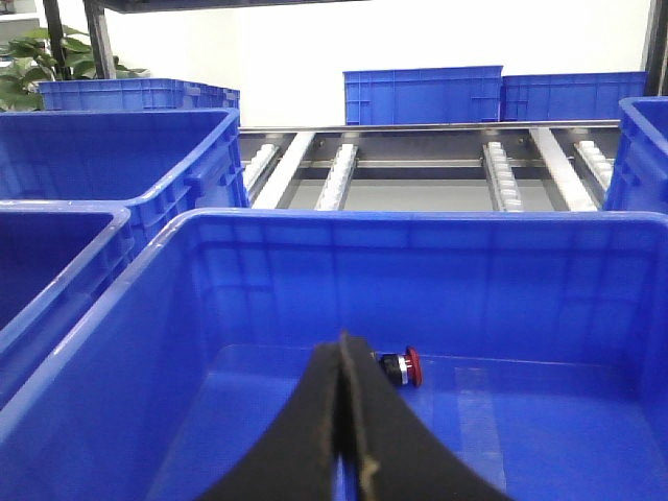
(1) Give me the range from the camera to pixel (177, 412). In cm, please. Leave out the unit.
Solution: 45.9
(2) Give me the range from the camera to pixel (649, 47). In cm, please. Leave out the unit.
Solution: 166.7
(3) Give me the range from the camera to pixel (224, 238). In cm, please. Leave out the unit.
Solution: 48.5
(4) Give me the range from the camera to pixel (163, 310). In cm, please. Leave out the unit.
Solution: 43.1
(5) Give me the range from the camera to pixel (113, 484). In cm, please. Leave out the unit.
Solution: 36.4
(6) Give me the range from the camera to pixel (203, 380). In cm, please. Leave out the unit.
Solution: 51.0
